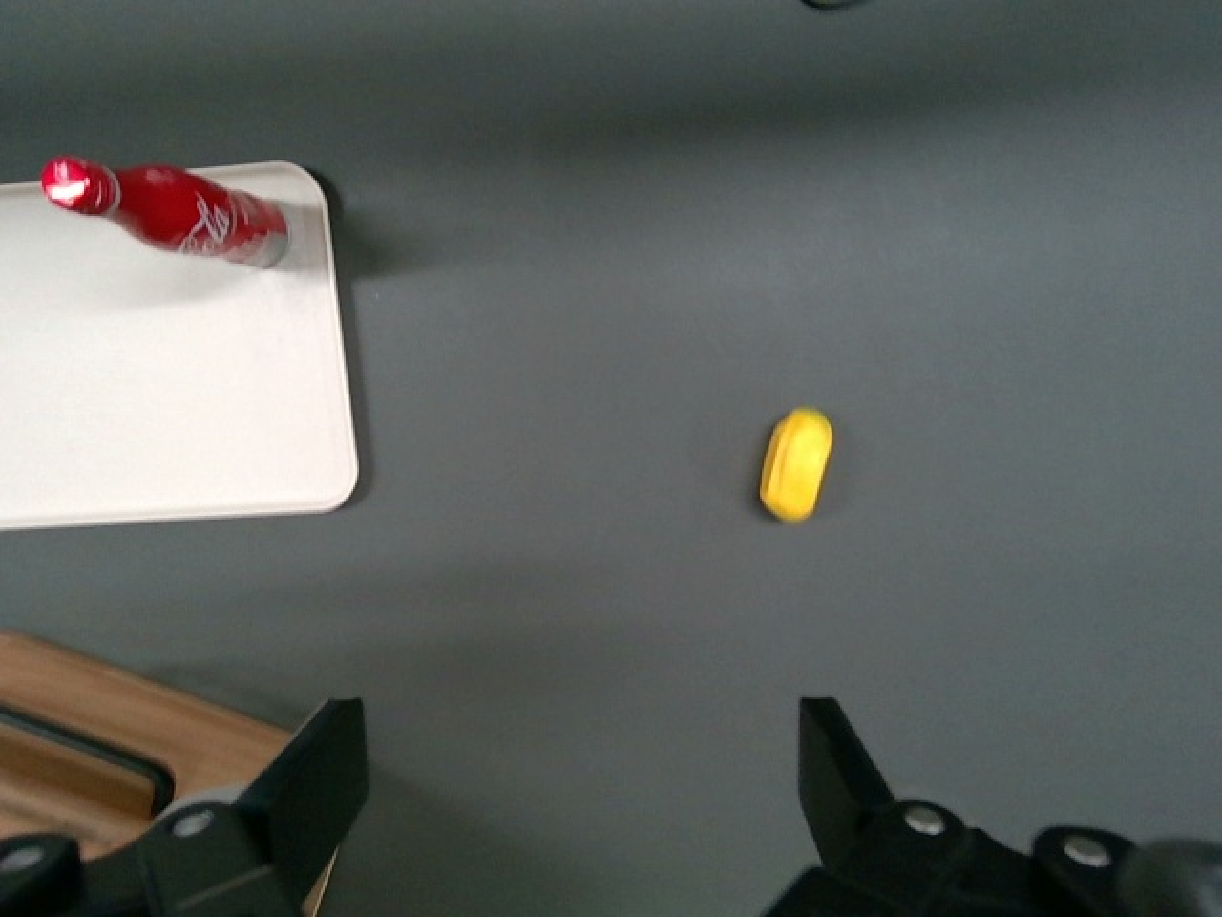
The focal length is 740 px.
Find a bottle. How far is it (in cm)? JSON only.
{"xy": [172, 209], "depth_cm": 41.6}
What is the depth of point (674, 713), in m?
0.612
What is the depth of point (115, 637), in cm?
61.9
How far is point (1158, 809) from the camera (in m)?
0.611
